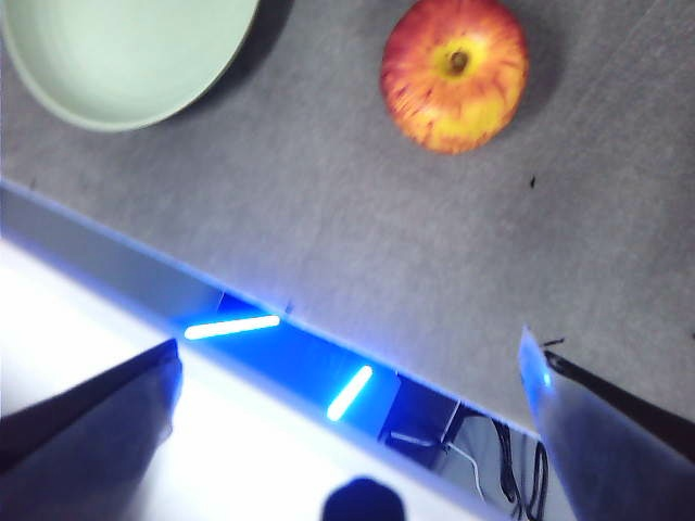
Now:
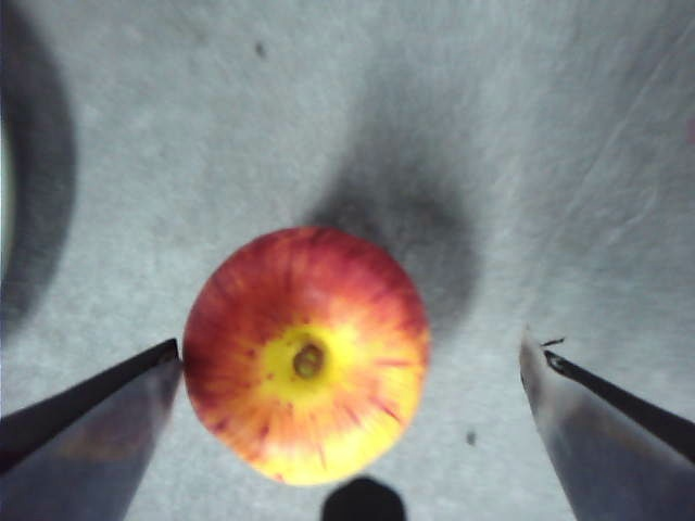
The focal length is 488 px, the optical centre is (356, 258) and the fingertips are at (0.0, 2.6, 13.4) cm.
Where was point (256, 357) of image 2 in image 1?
[431, 52]
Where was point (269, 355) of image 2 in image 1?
[438, 52]
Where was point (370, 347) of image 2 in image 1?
[498, 52]
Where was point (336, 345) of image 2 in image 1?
[477, 52]
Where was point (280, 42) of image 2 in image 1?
out of view
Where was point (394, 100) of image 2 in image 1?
out of view
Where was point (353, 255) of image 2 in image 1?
[495, 2]
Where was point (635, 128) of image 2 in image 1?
out of view
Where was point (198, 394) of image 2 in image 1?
[393, 71]
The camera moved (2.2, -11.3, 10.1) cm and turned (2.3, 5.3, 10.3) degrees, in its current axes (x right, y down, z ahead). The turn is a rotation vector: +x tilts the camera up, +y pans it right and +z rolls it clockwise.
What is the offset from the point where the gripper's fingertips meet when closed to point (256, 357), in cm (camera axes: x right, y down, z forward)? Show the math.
In image 1: (431, 52)
Lens distortion: small
Without the rotation = (431, 52) rotated by (-2.3, -5.3, -10.3) degrees = (349, 70)
Shift in y = 70 - 357 = -287 px
Pixels from centre = 70 - 258 = -188 px
Depth = (focal length * move down - pixels from centre * move ahead) / shift = (488 * (-11.3) - (-188) * 10.1) / (-287) = (-5514.4 - (-1898.8)) / (-287) = -3615.6 / (-287) = 12.6 cm
Right of the camera = (x - centre x) * depth / focal length = (256 - 356) * 12.6 / 488 = -2.6 cm
Down from the camera = (y - centre y) * depth / focal length = (357 - 258) * 12.6 / 488 = 2.6 cm
From the fingertips = (right, down, depth) - fingertips = (-2.6, 2.6, 12.6) - (0.0, 2.6, 13.4) = (-2.6, 0.0, -0.8) cm
Would closing now pinch that exact spot? maybe
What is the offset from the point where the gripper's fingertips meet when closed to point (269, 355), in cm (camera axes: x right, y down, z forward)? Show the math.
In image 1: (438, 52)
Lens distortion: small
Without the rotation = (438, 52) rotated by (-2.3, -5.3, -10.3) degrees = (356, 69)
Shift in y = 69 - 355 = -286 px
Pixels from centre = 69 - 258 = -189 px
Depth = (focal length * move down - pixels from centre * move ahead) / shift = (488 * (-11.3) - (-189) * 10.1) / (-286) = (-5514.4 - (-1908.9)) / (-286) = -3605.5 / (-286) = 12.6 cm
Right of the camera = (x - centre x) * depth / focal length = (269 - 356) * 12.6 / 488 = -2.2 cm
Down from the camera = (y - centre y) * depth / focal length = (355 - 258) * 12.6 / 488 = 2.5 cm
From the fingertips = (right, down, depth) - fingertips = (-2.2, 2.5, 12.6) - (0.0, 2.6, 13.4) = (-2.2, -0.1, -0.8) cm
Would closing now pinch that exact spot? maybe
